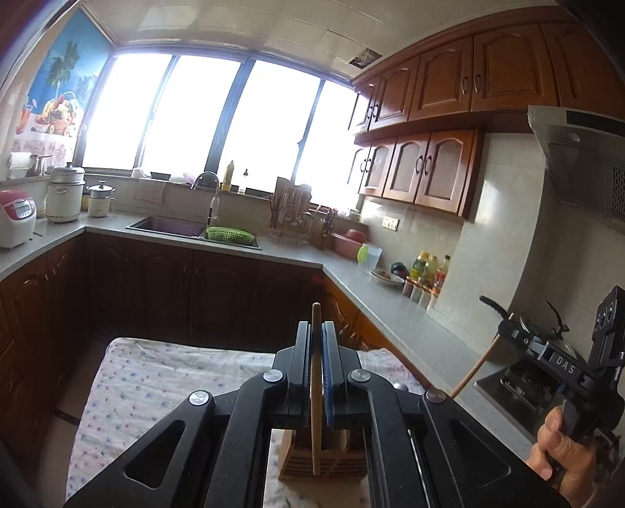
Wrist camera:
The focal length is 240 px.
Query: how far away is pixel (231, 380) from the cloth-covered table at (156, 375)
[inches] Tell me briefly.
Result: The distance of the cloth-covered table at (156, 375) from pixel (231, 380) is about 6.3 in.
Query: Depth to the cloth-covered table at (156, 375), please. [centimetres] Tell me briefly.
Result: The camera is separated from the cloth-covered table at (156, 375) by 36.9 cm.
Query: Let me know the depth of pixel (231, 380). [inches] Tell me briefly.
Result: The camera is separated from pixel (231, 380) by 17.3 in.
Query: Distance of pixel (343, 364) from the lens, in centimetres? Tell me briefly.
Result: Pixel (343, 364) is at a depth of 8.6 cm.
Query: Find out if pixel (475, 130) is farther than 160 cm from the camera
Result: No.
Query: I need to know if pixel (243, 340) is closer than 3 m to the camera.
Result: Yes.
